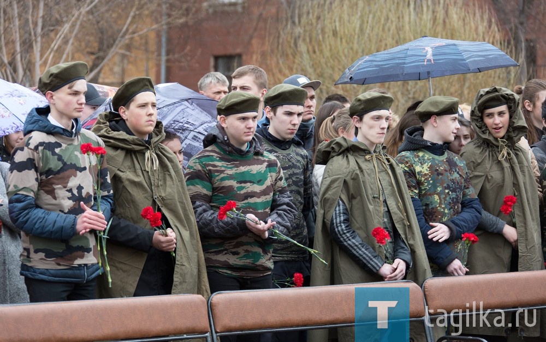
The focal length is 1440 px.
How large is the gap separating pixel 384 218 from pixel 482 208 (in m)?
1.53

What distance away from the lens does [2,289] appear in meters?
9.29

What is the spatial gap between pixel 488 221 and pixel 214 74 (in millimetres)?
5513

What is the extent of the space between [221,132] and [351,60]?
2340 cm

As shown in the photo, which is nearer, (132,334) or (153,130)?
(132,334)

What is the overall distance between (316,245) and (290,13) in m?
29.6

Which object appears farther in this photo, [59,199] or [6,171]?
[6,171]

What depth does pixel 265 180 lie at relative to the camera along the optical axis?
370 inches

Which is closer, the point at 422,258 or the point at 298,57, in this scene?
the point at 422,258

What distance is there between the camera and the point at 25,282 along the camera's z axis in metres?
7.99

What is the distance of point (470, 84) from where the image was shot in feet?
107

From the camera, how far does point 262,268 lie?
9281 millimetres

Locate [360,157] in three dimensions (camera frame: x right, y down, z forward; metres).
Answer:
(0.60, -0.09, 9.87)

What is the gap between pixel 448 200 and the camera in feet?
33.2

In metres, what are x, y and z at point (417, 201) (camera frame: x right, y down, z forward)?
(1.01, 0.22, 10.02)

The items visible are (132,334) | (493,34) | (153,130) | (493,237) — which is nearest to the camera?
(132,334)

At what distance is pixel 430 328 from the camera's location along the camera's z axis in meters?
8.42

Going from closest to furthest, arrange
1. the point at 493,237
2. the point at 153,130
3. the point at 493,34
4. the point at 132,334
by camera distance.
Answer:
the point at 132,334 < the point at 153,130 < the point at 493,237 < the point at 493,34

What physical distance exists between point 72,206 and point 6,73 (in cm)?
1871

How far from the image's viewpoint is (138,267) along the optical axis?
342 inches

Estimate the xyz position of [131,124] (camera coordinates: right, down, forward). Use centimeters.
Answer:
(-88, -29, 893)

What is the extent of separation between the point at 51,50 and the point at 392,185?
1997 centimetres

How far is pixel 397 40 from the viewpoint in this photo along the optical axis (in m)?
32.6
